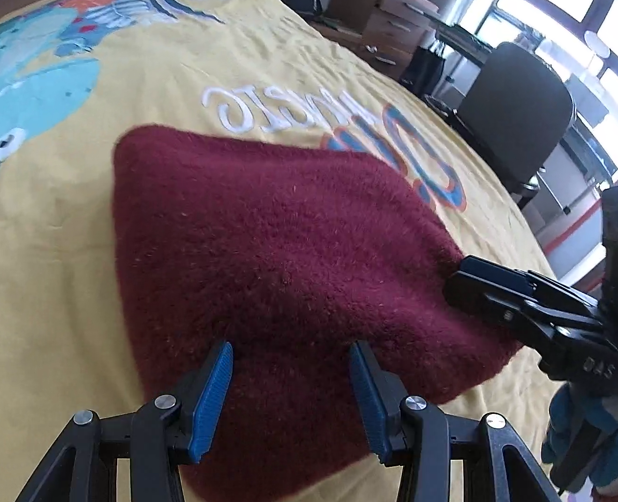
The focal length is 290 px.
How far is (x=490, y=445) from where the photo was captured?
2.02 inches

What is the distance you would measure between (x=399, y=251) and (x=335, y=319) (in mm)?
73

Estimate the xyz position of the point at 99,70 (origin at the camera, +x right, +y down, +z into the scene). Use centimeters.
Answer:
(-34.0, -31.6, 31.4)

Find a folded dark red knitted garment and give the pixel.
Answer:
(278, 256)

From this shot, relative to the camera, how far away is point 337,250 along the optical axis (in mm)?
162

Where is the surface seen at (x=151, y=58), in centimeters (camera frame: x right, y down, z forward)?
(-26.4, -34.5, 36.4)

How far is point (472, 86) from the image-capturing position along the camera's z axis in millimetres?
840

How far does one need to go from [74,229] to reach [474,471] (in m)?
0.276

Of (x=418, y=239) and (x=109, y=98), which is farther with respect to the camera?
(x=109, y=98)

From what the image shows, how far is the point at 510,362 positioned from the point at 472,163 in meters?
0.395

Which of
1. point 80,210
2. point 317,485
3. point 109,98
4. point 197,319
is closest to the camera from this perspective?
point 197,319

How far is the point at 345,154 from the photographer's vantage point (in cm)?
23.5

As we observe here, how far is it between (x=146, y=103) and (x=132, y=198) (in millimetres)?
233

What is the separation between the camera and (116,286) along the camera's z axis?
16.6 cm

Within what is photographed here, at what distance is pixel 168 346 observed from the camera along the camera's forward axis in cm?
11.7

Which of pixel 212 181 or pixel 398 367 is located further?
pixel 212 181

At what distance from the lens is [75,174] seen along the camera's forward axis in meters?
0.201

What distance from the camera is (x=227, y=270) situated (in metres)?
0.131
